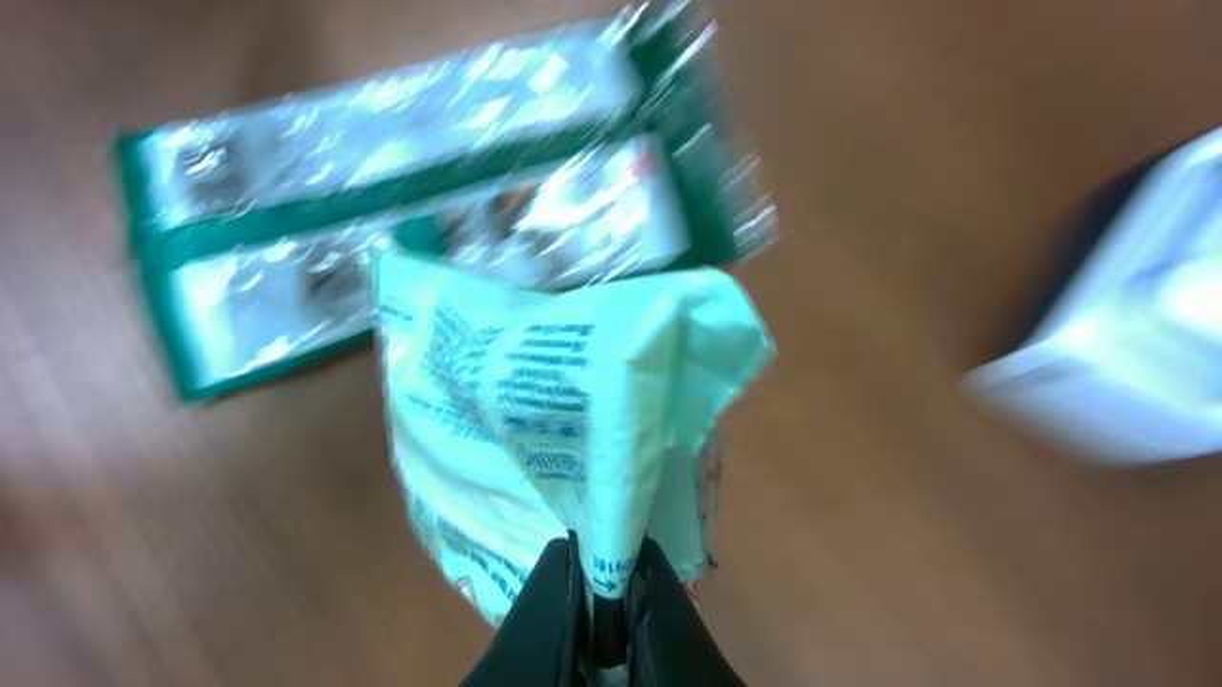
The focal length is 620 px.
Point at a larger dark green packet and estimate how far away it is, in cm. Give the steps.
Location: (524, 155)
Opposite edges: (140, 273), (718, 122)
Span in the image = sqrt((718 - 140)^2 + (273 - 122)^2) = 597 px
True span: about 29.4 cm
Distance = focal length * true span / span in the image = 620 * 29.4 / 597 = 30.5 cm
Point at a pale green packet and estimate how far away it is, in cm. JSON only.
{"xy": [562, 390], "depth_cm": 9.0}
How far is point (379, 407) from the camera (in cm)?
30.0
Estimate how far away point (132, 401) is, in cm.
29.8
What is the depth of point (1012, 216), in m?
0.324
